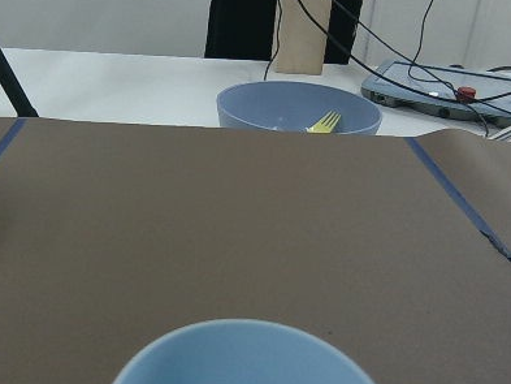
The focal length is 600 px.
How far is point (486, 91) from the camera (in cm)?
104.2
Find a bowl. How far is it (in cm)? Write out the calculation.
Pixel: (268, 104)
Endpoints: (217, 102), (378, 110)
Span in the image = √((378 − 217)² + (110 − 102)²) = 161 px
True span ≈ 19.5 cm
Distance from the camera = focal length × true span ÷ span in the image = 600 × 19.5 ÷ 161 = 72.7 cm
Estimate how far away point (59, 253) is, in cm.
40.4
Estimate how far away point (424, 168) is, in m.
0.56
